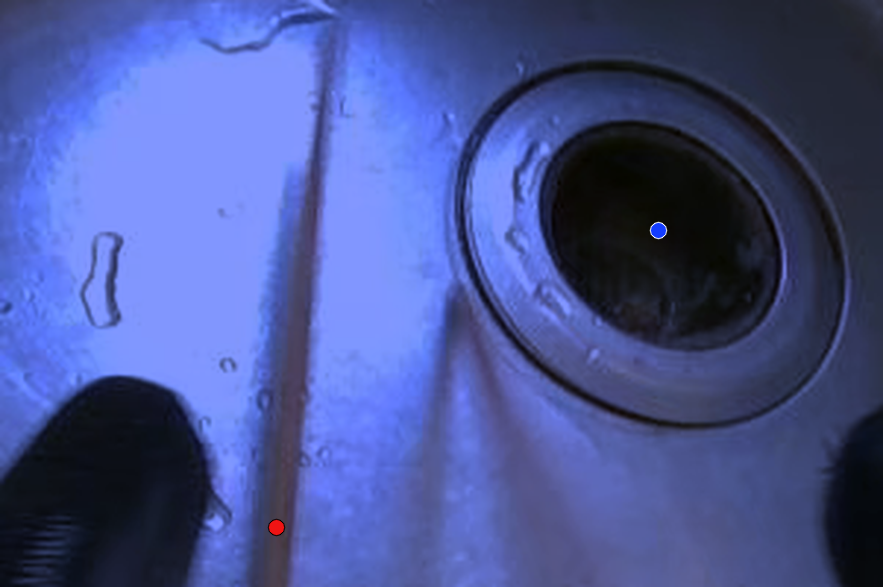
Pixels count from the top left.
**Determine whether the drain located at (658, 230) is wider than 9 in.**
No

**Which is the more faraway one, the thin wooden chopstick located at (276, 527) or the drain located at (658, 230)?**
The drain

